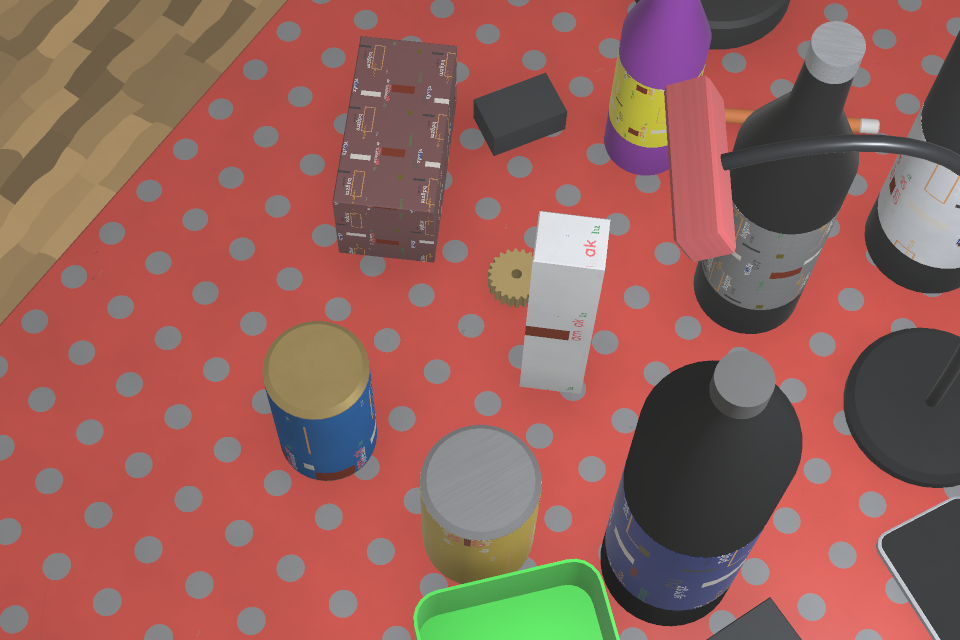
Operator: Distance of the bottle seen at (x=698, y=487) from the lens (mm)? Number only.
Robot: 831
Operator: Distance of the can seen at (x=321, y=399) from the lens (mm)? Number only.
Robot: 981
Operator: Distance of the gear seen at (x=507, y=275) from the lens (mm)? Number only.
Robot: 1139
Operator: Distance of pixel (x=5, y=163) from the lens (mm)? Number only.
Robot: 1987
